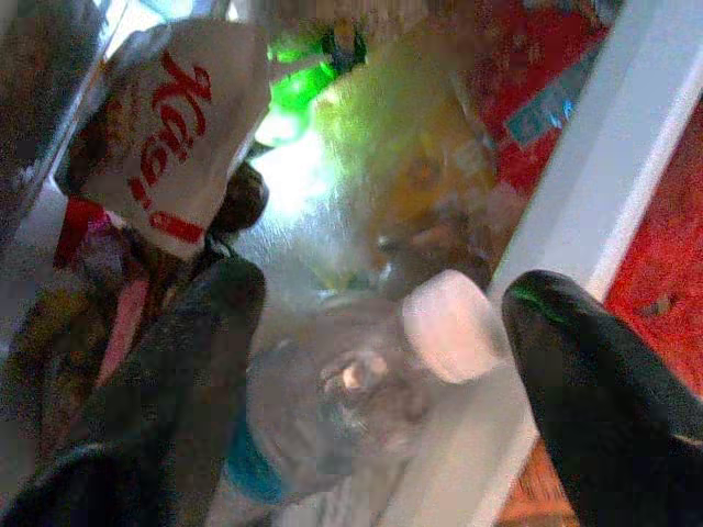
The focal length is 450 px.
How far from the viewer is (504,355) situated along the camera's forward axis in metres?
0.10

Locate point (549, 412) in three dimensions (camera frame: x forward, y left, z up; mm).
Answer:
(82, -36, -28)

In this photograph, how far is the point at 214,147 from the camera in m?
0.29

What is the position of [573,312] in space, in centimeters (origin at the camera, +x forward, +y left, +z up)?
(7.7, -3.8, -0.9)

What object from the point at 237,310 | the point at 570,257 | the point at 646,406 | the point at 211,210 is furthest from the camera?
the point at 211,210

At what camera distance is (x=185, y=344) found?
68 millimetres

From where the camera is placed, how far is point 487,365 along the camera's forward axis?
0.342 ft

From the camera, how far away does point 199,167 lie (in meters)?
0.29

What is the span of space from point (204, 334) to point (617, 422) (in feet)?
0.20

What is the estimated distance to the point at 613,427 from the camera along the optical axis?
0.06m

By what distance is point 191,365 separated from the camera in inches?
2.55

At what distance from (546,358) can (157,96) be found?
0.30 meters

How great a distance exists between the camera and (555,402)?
0.08 m

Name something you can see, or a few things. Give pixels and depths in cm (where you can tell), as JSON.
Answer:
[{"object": "white pack", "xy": [180, 122], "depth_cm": 29.4}, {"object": "clear plastic bottle", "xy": [352, 406]}]

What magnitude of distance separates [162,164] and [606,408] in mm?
296

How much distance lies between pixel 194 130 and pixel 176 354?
258 millimetres

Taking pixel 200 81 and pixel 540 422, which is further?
pixel 200 81

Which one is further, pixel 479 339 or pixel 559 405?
pixel 479 339
